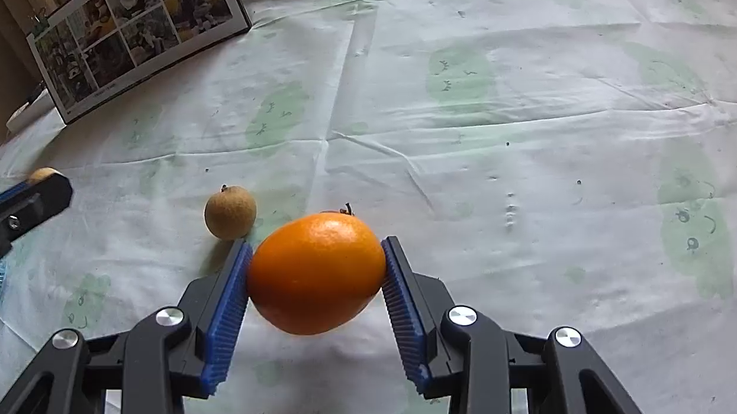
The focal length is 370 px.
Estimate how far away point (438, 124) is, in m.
0.19
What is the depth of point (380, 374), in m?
0.12
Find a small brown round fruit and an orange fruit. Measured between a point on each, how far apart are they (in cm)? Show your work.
Small brown round fruit: pixel (231, 208), depth ≈ 17.5 cm
Orange fruit: pixel (317, 269), depth ≈ 9.9 cm
Difference in the image plane ≈ 4.2 cm
Depth difference = 17.5 - 9.9 = 7.6 cm
Total distance = √(difference in the image plane² + depth difference²) = √(4.2² + 7.6²) = 8.7 cm
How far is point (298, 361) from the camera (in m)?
0.13
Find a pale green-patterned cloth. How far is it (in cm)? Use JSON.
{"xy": [563, 120], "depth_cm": 16.1}
